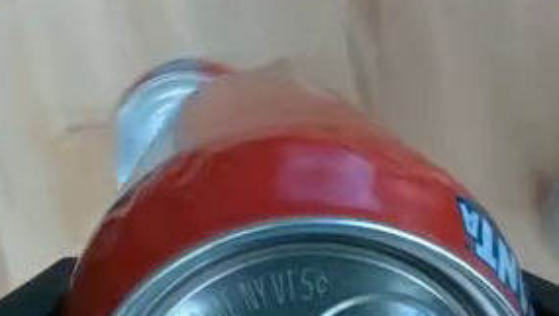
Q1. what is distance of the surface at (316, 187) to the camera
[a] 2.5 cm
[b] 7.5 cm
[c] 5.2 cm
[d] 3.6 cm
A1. b

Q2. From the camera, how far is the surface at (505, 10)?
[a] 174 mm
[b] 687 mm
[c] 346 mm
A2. c

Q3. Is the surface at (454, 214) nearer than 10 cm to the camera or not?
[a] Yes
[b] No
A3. a

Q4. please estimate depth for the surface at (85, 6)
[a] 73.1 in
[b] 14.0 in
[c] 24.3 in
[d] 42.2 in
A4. b

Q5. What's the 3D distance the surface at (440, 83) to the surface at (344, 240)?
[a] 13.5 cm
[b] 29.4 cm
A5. b

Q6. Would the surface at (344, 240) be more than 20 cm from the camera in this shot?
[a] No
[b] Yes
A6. a

